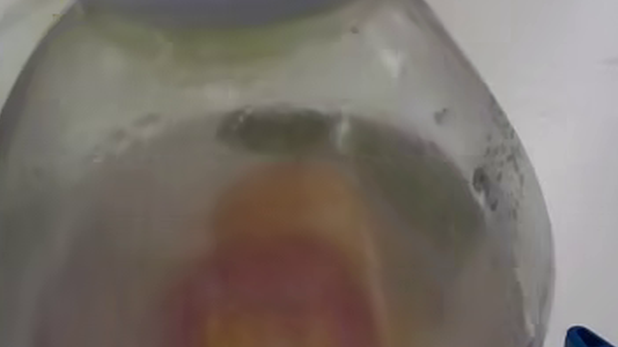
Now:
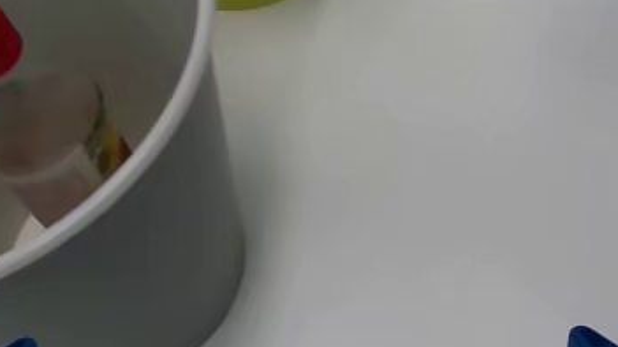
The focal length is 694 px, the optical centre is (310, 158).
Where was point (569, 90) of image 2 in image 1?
out of view
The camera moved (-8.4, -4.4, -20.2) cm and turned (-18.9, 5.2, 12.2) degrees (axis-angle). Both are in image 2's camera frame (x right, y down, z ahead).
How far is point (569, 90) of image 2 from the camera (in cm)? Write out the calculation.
Same point in image 1: out of view, so can't triangulate
Estimated depth ≈ 47.7 cm
